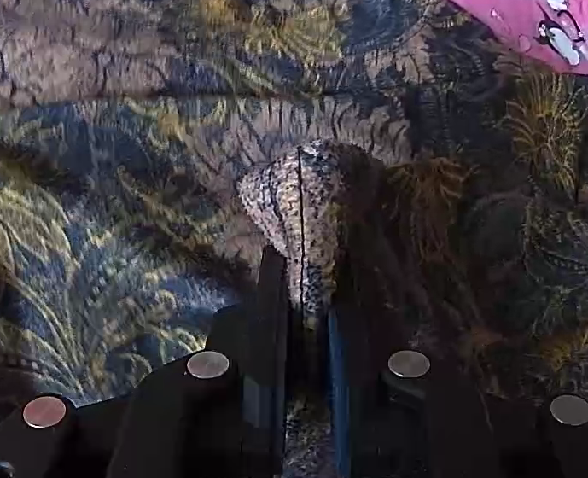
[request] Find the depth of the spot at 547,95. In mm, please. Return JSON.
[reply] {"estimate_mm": 290}
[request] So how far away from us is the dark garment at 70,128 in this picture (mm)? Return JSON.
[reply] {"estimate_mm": 193}
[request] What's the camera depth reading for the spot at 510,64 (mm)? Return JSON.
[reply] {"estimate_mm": 292}
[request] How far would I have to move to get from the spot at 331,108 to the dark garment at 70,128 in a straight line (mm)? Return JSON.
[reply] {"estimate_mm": 120}
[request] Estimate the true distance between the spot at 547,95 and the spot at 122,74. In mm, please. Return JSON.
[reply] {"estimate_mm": 246}
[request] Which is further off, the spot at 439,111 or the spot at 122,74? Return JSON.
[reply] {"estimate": "spot at 439,111"}
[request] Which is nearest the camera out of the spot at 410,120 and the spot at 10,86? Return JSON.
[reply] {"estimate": "spot at 10,86"}
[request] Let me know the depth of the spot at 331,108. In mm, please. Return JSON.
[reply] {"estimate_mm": 242}
